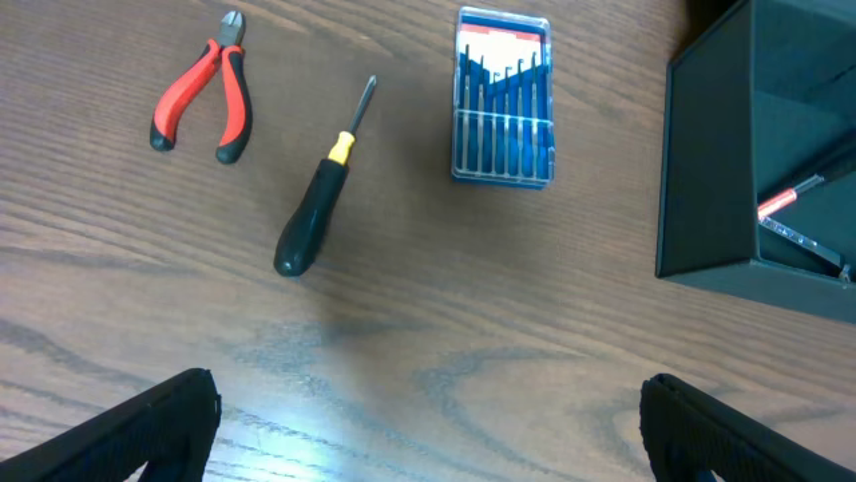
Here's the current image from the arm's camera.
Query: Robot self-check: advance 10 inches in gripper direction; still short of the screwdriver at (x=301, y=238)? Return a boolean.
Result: false
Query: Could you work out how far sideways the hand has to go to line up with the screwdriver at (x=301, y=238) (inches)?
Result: left by 3.0 inches
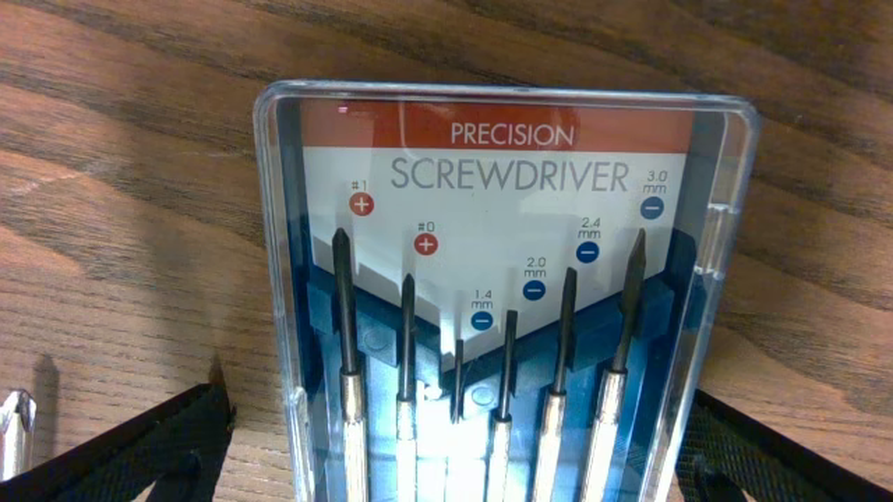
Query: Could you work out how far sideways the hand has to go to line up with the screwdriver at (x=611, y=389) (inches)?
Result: right by 1.3 inches
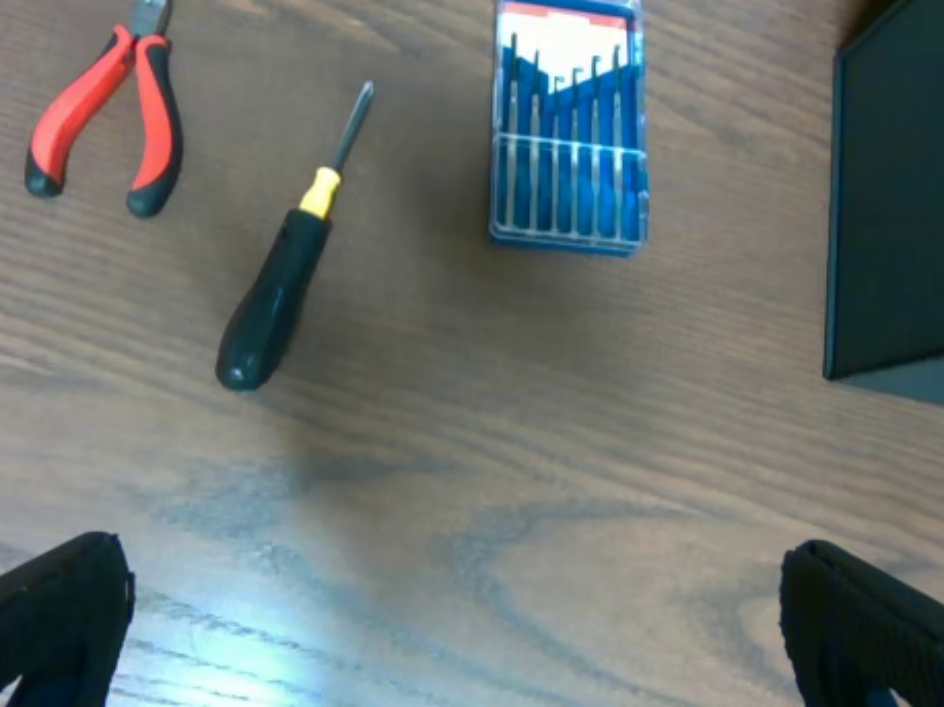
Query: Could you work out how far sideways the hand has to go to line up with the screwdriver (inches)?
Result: left by 3.0 inches
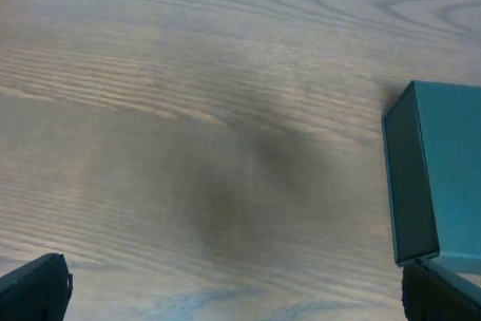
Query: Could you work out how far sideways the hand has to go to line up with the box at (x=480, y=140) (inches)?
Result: right by 9.2 inches
